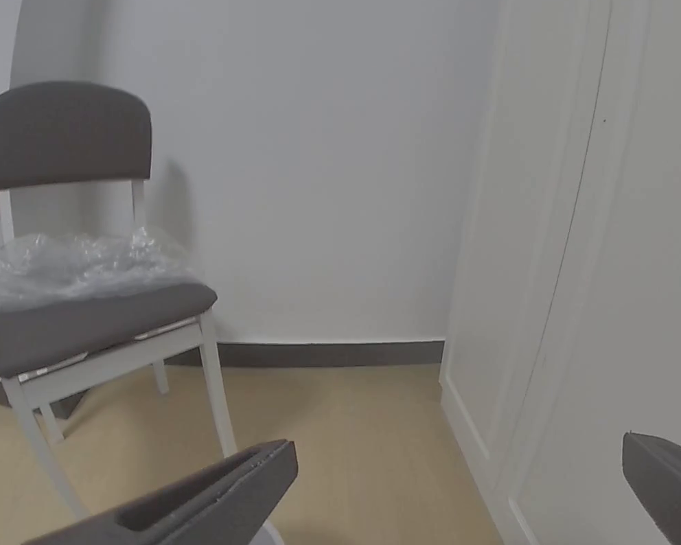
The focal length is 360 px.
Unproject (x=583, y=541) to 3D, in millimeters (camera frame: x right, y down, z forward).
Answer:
(290, 369, 324)

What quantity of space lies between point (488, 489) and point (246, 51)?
1.173m

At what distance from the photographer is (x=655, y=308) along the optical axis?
25.5 cm

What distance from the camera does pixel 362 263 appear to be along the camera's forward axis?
1049 mm

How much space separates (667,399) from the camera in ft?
0.756

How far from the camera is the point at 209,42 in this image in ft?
2.717

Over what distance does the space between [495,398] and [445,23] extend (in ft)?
3.057

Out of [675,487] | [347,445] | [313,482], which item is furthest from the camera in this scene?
[347,445]

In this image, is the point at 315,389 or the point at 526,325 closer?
the point at 526,325

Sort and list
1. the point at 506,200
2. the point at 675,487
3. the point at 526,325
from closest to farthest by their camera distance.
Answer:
the point at 675,487
the point at 526,325
the point at 506,200

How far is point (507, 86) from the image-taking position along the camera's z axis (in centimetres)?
58.7

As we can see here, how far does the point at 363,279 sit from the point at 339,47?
642 mm

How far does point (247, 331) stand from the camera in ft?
3.671

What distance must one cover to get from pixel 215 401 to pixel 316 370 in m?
0.494

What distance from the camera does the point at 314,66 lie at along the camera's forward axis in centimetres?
85.2

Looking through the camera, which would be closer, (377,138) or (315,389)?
(377,138)

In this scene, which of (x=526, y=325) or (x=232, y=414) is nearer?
(x=526, y=325)

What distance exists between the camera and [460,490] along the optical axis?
706mm

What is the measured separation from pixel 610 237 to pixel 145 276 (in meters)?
0.700

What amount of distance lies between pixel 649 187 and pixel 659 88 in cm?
11.0

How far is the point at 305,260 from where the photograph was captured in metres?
1.040

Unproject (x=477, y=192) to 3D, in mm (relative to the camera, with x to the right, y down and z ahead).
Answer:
(294, -178, 725)

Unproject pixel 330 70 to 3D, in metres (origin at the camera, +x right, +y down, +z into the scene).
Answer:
(-0.049, -0.513, 0.856)
